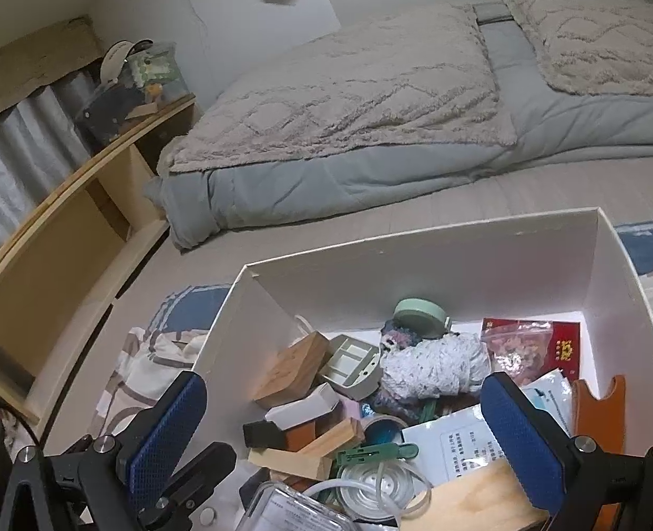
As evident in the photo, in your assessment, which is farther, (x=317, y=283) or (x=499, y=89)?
(x=499, y=89)

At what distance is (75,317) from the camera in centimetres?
69.5

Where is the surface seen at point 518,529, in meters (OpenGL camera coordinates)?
(0.087, -0.121, -0.091)

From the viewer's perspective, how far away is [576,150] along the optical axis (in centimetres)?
40.1

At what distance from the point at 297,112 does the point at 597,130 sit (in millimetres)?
541

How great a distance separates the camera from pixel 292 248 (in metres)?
0.551

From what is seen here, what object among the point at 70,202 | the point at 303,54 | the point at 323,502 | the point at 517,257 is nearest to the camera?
the point at 323,502

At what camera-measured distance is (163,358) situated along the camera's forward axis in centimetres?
39.5

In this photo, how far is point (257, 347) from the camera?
0.977 ft

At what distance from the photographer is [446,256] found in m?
0.232

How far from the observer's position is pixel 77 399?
45.8 cm

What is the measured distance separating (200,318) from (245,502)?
1.071 ft

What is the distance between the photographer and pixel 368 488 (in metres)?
0.165

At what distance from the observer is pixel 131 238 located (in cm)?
94.8

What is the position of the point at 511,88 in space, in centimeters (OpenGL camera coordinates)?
(32.2, 32.1, -44.6)

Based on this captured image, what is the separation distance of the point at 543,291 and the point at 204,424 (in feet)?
0.972

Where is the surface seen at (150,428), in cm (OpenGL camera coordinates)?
(-4.9, -4.3, -7.1)

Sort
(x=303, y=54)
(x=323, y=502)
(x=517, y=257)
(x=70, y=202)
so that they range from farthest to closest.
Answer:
(x=70, y=202)
(x=303, y=54)
(x=517, y=257)
(x=323, y=502)

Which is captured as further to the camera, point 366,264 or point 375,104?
point 375,104

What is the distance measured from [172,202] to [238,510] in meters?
0.611

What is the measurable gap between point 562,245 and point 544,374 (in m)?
0.094

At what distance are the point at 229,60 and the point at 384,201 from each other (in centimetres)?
76.1
